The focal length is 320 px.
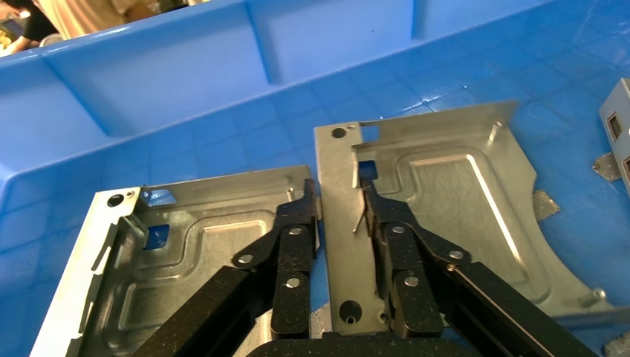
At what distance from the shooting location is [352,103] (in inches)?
9.17

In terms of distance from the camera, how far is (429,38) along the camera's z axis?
10.28 inches

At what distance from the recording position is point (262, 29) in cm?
21.4

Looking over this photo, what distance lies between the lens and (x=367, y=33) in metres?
0.24

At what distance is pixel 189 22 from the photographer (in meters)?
0.20

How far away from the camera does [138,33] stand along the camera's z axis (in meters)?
0.19

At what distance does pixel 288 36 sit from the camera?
22.0 cm

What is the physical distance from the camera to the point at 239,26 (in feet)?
0.68
